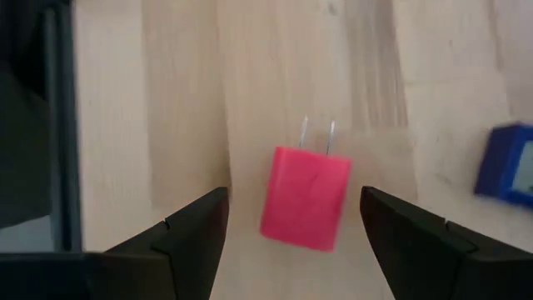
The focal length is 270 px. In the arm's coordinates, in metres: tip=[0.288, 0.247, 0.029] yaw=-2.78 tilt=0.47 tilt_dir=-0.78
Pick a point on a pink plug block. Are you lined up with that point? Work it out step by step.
Pink plug block: at (304, 197)
Spot straight below the gripper: (294, 196)
Error right in the image ≈ 0.004 m
Error up in the image ≈ 0.000 m
Image right, in the arm's axes = (cos(yaw), sin(yaw)) = (cos(-2.78), sin(-2.78)) = (-0.935, -0.354)
Image up, in the arm's axes = (-sin(yaw), cos(yaw)) = (0.354, -0.935)
Move = error right × image right + error up × image up = 0.004 × (-0.935, -0.354) + 0.000 × (0.354, -0.935) = (-0.004, -0.001) m
Goal = tip + move = (0.288, 0.247) + (-0.004, -0.001) = (0.284, 0.246) m
Distance to move = √((-0.004)² + (-0.001)²) = 0.004 m
Lined up (within 0.02 m)? 0.004 < 0.02, so yes
